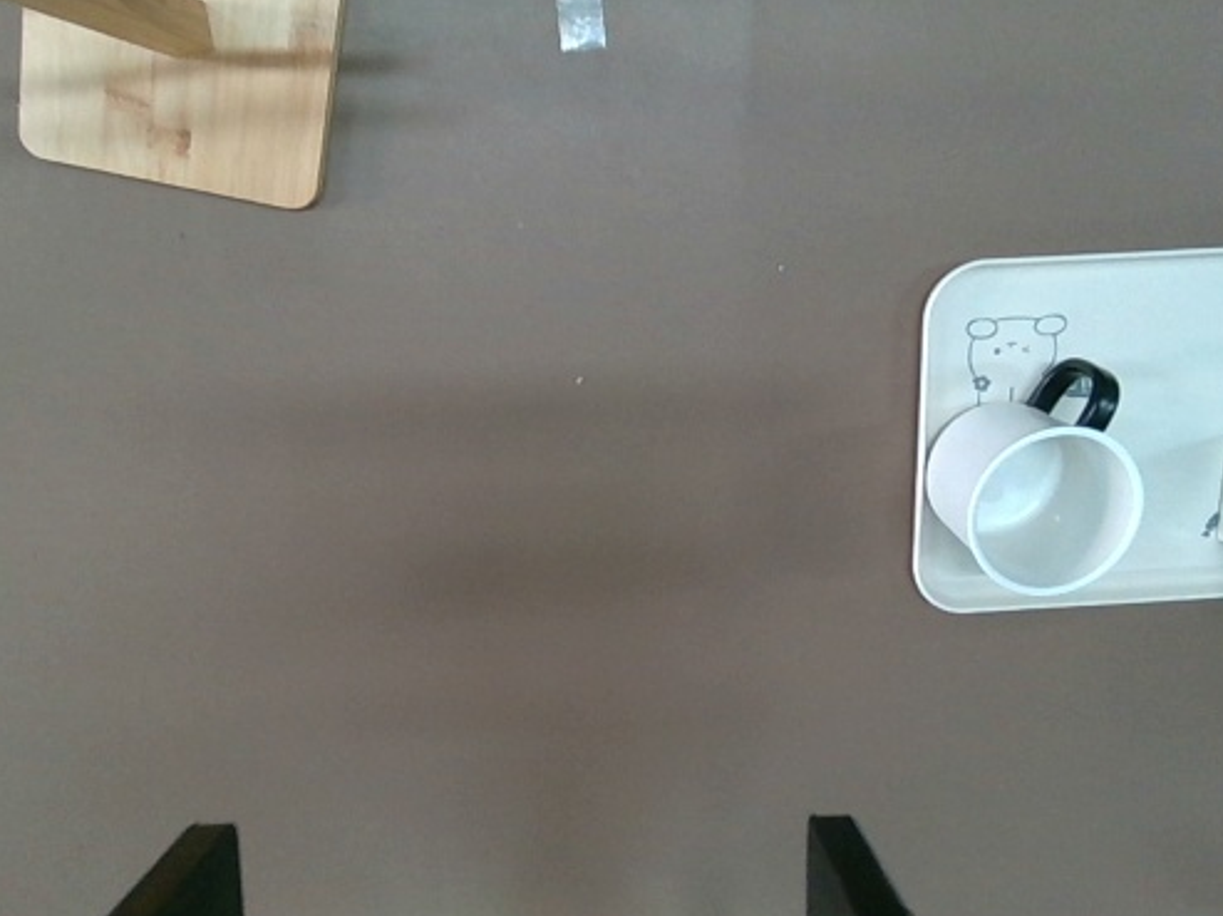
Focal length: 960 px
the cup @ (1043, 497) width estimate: 95 millimetres
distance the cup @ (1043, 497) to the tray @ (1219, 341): 135 millimetres
